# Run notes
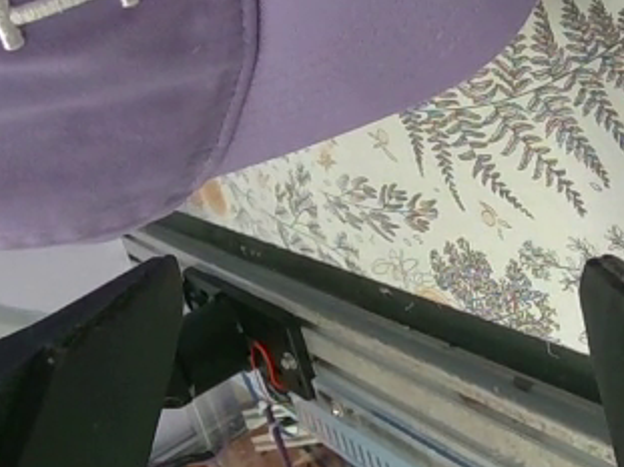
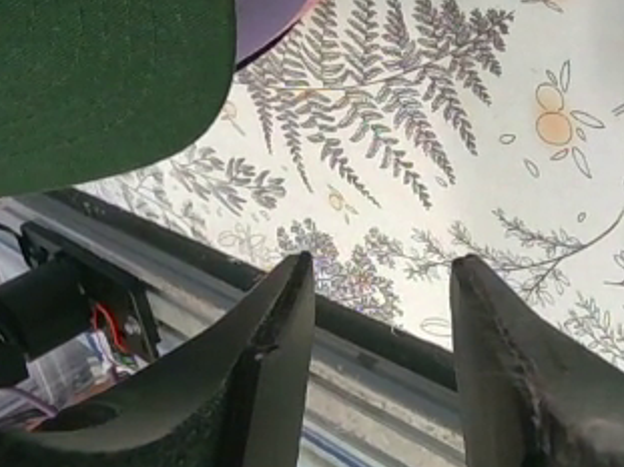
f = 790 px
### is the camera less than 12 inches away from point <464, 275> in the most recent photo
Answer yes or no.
Yes.

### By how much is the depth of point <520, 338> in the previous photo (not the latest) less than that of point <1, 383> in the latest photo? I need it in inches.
7.9 inches.

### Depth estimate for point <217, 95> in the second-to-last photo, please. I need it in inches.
8.2 inches.

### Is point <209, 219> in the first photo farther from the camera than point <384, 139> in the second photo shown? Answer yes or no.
Yes.

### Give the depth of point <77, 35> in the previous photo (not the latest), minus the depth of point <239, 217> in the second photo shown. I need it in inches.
-9.6 inches.

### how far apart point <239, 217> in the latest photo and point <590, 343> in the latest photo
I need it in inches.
8.1 inches.

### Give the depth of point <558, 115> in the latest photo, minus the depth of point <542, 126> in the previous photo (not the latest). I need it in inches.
-2.4 inches.

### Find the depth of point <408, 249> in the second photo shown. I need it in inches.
12.5 inches.

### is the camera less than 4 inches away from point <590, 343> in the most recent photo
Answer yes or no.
No.

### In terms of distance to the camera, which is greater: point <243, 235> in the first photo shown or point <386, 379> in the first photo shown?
Point <243, 235> in the first photo shown.

